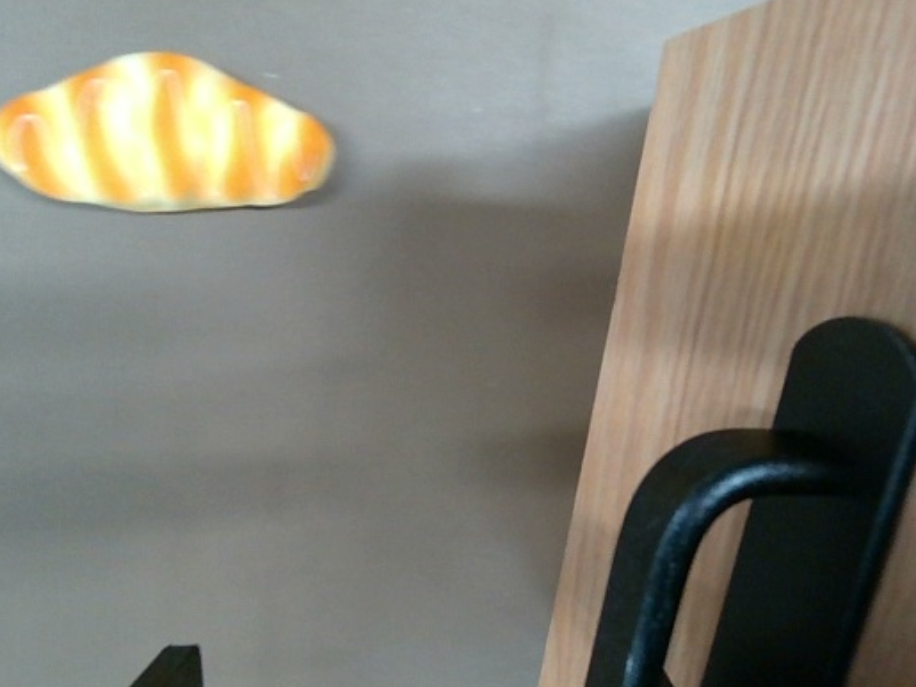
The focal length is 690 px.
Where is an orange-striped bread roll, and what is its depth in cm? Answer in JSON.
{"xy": [160, 132], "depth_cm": 27.6}
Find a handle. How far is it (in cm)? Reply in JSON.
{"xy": [655, 550], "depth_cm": 11.8}
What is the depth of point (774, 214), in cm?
14.9
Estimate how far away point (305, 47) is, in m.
0.310
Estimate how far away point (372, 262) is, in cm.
34.6
